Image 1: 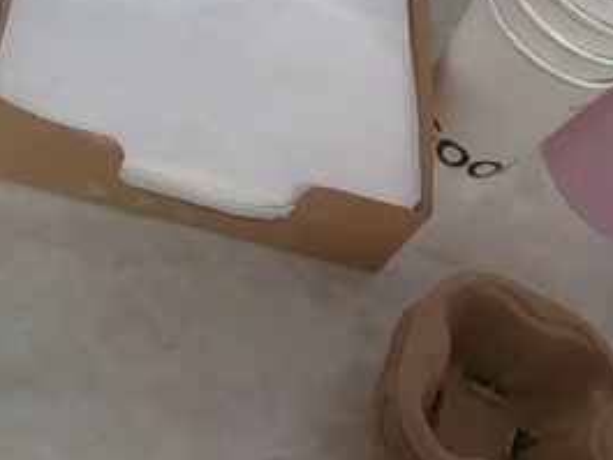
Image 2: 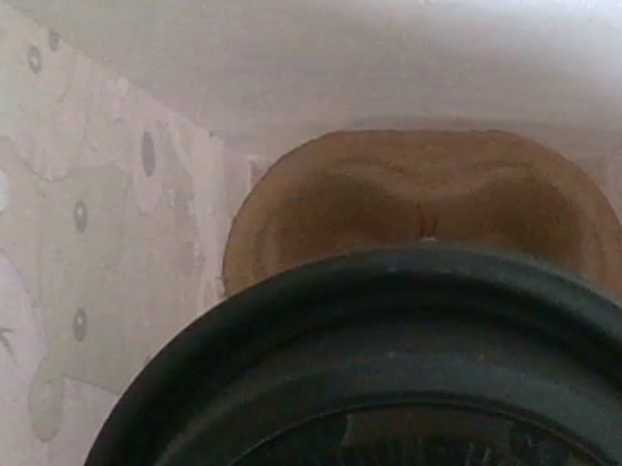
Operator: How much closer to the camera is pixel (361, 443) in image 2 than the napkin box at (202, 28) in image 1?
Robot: 37.1 centimeters
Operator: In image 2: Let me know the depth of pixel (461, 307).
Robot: approximately 8.8 centimeters
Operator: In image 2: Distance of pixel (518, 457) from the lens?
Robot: approximately 7.3 centimeters
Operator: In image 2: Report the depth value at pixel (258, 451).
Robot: approximately 7.6 centimeters
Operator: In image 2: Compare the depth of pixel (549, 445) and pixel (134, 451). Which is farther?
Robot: pixel (134, 451)
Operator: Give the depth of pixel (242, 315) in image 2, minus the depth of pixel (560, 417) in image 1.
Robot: -30.9 centimeters
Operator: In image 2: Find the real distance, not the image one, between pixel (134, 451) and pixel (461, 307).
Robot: approximately 4.3 centimeters
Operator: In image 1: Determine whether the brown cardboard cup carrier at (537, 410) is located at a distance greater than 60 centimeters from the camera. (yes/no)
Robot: no
